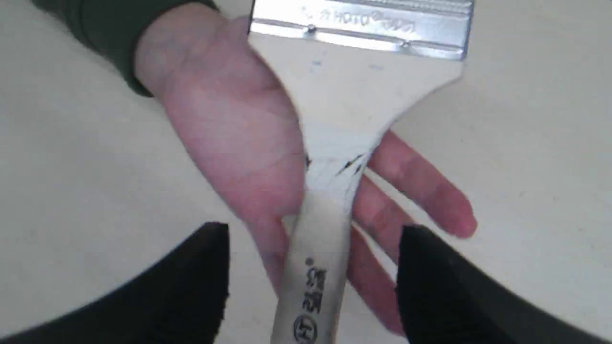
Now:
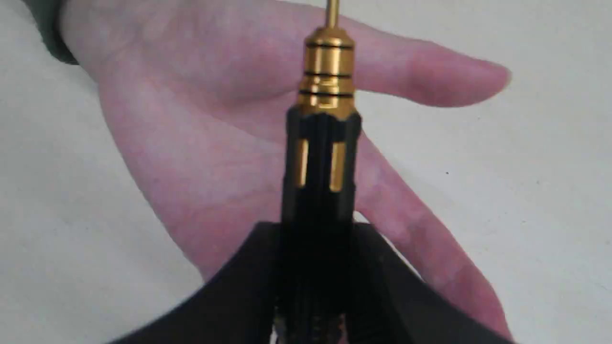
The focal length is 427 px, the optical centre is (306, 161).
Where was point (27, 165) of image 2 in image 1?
[87, 205]
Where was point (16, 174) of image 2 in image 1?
[79, 213]
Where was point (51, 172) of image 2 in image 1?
[105, 209]
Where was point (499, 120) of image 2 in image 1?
[476, 144]
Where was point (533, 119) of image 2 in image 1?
[509, 141]
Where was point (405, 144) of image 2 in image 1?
hidden
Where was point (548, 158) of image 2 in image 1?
[524, 176]
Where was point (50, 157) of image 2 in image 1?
[103, 198]
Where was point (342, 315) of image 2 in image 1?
on the gripper
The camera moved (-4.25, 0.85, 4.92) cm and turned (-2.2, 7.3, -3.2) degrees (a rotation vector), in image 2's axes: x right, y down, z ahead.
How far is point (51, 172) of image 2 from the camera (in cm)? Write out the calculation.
In image 1: (105, 209)
Lens distortion: small
Without the rotation = (105, 209) rotated by (2.2, -7.3, 3.2) degrees = (33, 182)
Disparity in x = 33 - 51 = -18 px
Pixels from centre = 33 - 306 = -273 px
Depth = (focal length * move right - pixels from centre * move ahead) / disparity = (427 * (-4.25) - (-273) * 4.92) / (-18) = (-1814.75 - (-1343.16)) / (-18) = -471.59 / (-18) = 26.2 cm
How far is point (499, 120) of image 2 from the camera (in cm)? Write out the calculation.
In image 1: (476, 144)
Lens distortion: small
Without the rotation = (476, 144) rotated by (2.2, -7.3, 3.2) degrees = (417, 136)
Disparity in x = 417 - 499 = -82 px
Pixels from centre = 417 - 306 = 111 px
Depth = (focal length * move right - pixels from centre * move ahead) / disparity = (427 * (-4.25) - 111 * 4.92) / (-82) = (-1814.75 - 546.12) / (-82) = -2360.87 / (-82) = 28.8 cm
